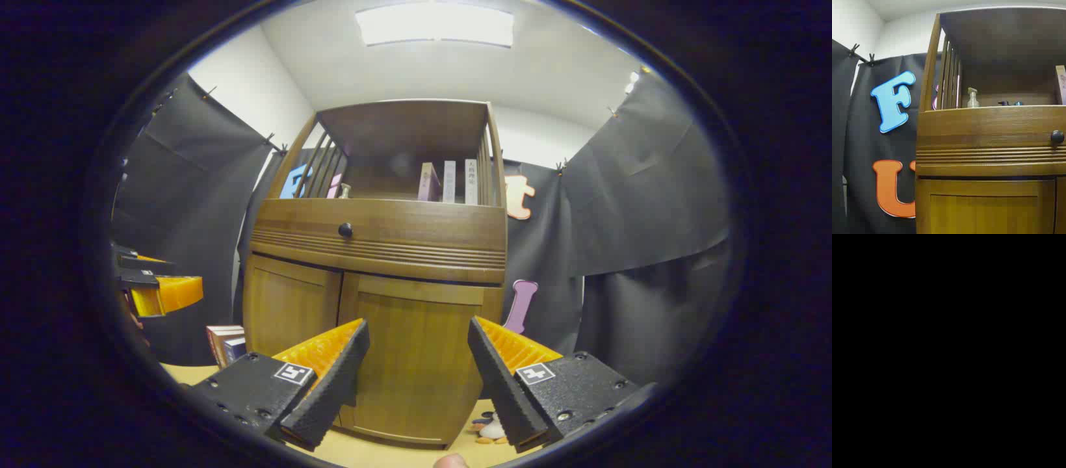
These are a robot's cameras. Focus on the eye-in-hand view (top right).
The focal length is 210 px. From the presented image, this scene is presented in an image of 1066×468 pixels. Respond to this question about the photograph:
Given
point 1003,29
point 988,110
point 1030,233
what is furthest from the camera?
point 1003,29

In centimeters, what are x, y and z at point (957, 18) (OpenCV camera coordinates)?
(1.5, -37.4, 60.4)

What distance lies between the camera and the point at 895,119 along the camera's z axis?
0.917 m

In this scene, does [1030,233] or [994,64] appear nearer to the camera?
[1030,233]

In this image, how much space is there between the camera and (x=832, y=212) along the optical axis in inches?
25.96

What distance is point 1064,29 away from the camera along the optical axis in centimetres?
56.9

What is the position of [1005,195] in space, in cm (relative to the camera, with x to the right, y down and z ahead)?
(9.8, 15.4, 32.0)

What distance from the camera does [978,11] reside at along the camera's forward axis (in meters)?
0.570

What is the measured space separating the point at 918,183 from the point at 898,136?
1.784ft

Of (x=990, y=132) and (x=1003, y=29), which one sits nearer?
(x=990, y=132)

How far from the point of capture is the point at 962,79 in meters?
0.859

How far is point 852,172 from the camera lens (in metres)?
0.821

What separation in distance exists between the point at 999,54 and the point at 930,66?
1.240 ft

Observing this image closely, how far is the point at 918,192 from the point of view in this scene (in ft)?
1.172

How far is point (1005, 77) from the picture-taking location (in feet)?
2.756

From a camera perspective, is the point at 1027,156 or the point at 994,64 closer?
the point at 1027,156

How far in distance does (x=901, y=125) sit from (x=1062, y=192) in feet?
2.425

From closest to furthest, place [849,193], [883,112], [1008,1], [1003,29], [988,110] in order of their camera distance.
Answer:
[988,110] → [1003,29] → [849,193] → [883,112] → [1008,1]

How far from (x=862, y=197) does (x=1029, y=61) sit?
3.171 feet

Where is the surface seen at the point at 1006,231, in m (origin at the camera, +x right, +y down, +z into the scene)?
(0.098, 0.231, 0.299)

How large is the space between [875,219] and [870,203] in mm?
84

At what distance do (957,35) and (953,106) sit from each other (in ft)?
0.969

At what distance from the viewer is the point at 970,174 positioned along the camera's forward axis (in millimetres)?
345
